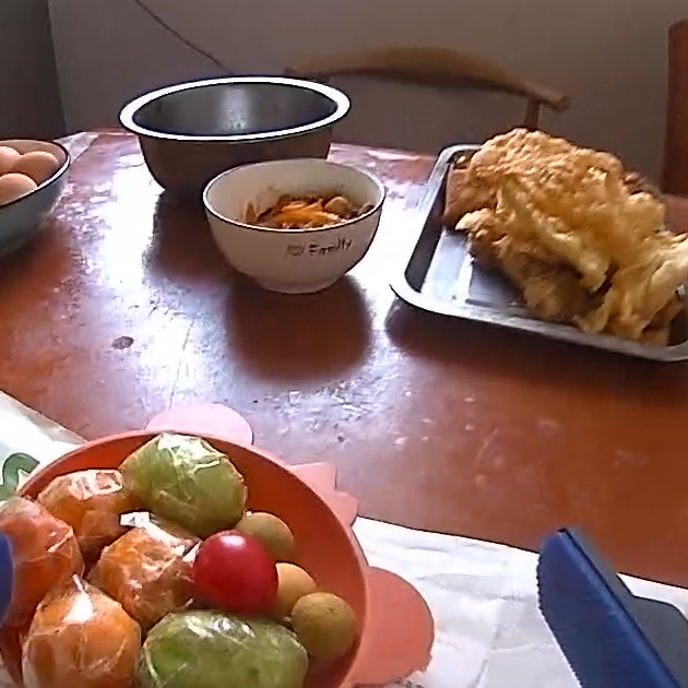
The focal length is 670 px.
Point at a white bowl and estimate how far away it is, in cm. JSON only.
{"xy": [291, 262], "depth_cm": 39.2}
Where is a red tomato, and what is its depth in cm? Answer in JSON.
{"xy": [229, 567], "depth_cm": 21.2}
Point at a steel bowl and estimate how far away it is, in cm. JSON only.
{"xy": [241, 114], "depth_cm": 61.0}
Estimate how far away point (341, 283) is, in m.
0.438
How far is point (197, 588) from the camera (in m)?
0.218
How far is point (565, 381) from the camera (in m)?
0.351
